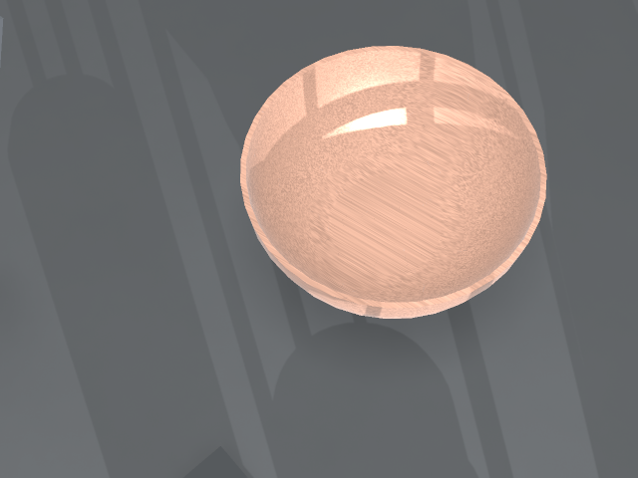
<question>Measure the straight-line distance from the bowl @ (393, 180) to the surface at (355, 265). [cm]</question>
<answer>approximately 6.0 cm</answer>
<question>What distance is the surface at (249, 334) from the camera at? [cm]</question>
<answer>approximately 52.5 cm</answer>
<question>Let me know the depth of the bowl @ (393, 180). [cm]</question>
<answer>approximately 56.4 cm</answer>
<question>For the log: distance between the surface at (285, 425) and the surface at (412, 180)? [cm]</question>
<answer>approximately 16.4 cm</answer>
<question>Say the depth of the surface at (285, 425). [cm]</question>
<answer>approximately 50.1 cm</answer>
<question>From this vantage point, how far off is the surface at (312, 90)? [cm]</question>
<answer>approximately 53.8 cm</answer>
